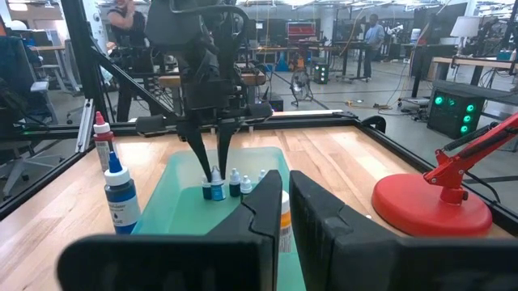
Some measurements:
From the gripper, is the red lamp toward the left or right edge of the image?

Right

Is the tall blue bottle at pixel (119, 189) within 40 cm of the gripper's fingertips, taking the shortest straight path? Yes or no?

Yes

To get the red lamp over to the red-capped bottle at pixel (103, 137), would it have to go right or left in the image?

Left

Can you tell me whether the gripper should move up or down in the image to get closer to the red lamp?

Down

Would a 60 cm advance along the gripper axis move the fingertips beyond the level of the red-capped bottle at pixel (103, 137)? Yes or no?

Yes

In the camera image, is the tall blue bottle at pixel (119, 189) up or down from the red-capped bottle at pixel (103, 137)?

Down

